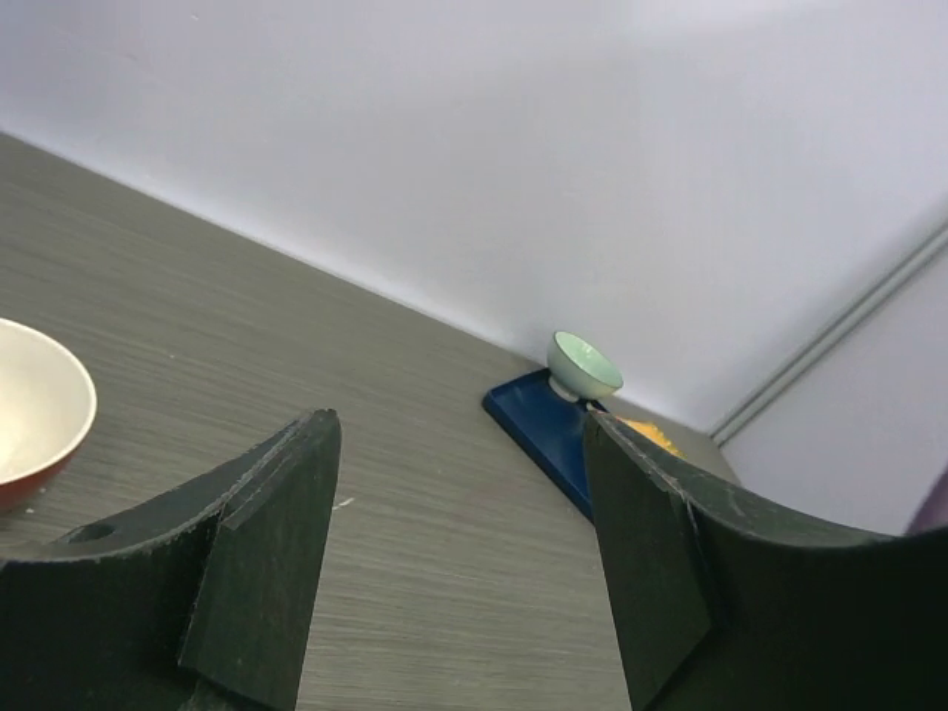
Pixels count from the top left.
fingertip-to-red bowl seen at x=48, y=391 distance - 276 millimetres
